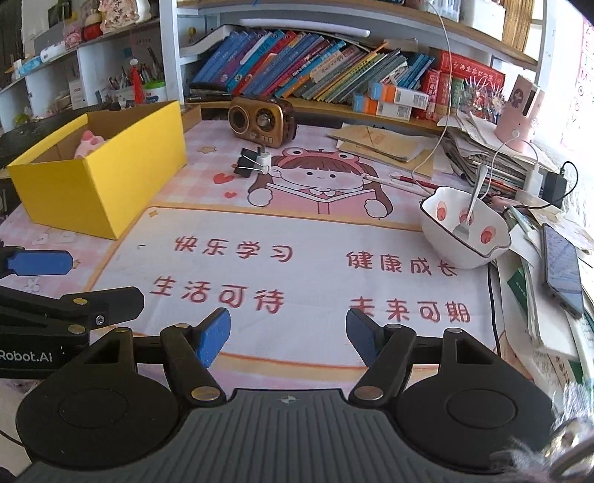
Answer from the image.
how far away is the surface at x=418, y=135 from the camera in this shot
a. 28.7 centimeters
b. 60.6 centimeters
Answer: b
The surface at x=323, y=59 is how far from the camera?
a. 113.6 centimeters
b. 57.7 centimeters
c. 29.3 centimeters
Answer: b
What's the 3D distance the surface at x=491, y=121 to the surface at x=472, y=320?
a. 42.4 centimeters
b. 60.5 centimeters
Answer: b
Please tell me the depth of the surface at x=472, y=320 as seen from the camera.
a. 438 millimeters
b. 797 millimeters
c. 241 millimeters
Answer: c
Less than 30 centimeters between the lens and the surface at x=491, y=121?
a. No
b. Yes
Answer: a
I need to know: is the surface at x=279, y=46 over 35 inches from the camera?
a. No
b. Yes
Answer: a
